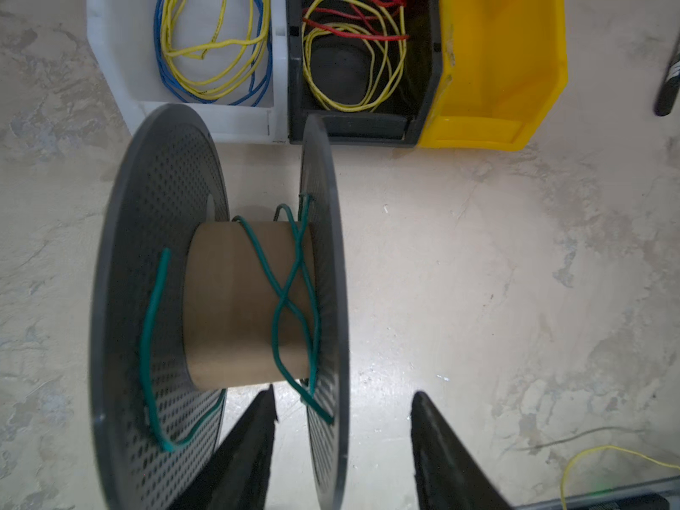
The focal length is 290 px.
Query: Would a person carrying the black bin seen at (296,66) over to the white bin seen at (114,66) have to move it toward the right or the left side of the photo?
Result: left
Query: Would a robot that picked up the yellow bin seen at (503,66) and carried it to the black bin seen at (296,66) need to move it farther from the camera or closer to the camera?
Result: closer
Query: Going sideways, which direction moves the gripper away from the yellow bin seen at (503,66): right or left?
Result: left
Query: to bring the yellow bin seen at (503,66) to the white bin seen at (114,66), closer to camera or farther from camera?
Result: closer
